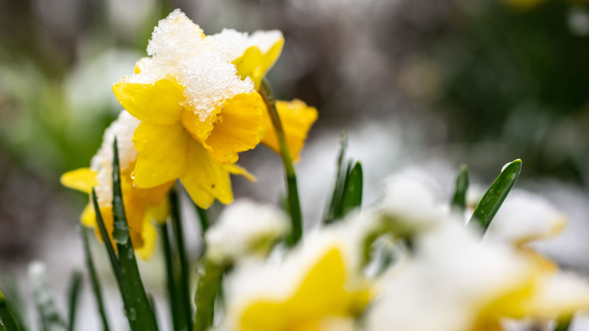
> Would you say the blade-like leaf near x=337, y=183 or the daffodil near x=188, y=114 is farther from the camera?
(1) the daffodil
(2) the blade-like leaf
(2) the blade-like leaf
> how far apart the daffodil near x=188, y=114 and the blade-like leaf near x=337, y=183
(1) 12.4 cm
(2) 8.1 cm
(2) 8.1 cm
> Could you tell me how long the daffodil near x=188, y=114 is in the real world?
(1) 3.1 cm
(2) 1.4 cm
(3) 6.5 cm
(3) 6.5 cm
